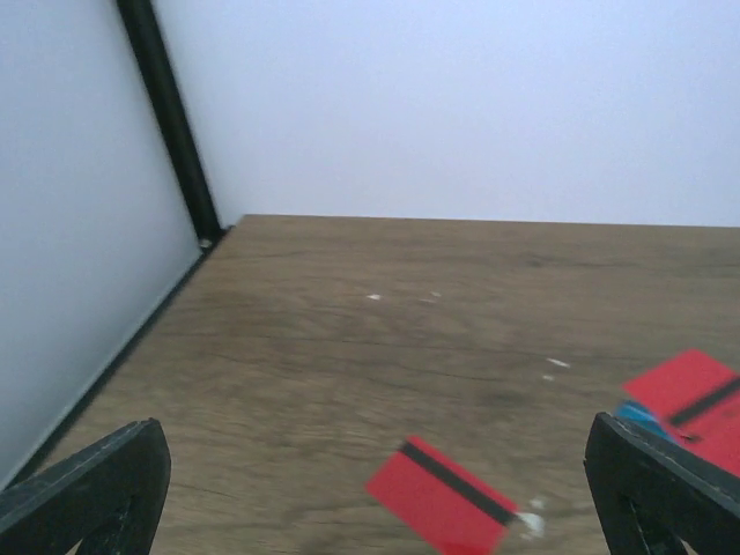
Depth check: is point (555, 517) in front of point (430, 54) from the camera's point of view?
yes

Is the camera closer to point (515, 147) than to point (250, 398)?
no

Along the viewing direction, how far away is point (663, 485) (centimetres)? Leave out the unit.
7.0

need distance point (555, 517) to point (515, 147)
Measure in centimetres. Leave out the unit.
38.3

By how much does the camera's distance to point (698, 140) exceed its distance to point (219, 520) (centimetres)? Leave out the unit.
18.3

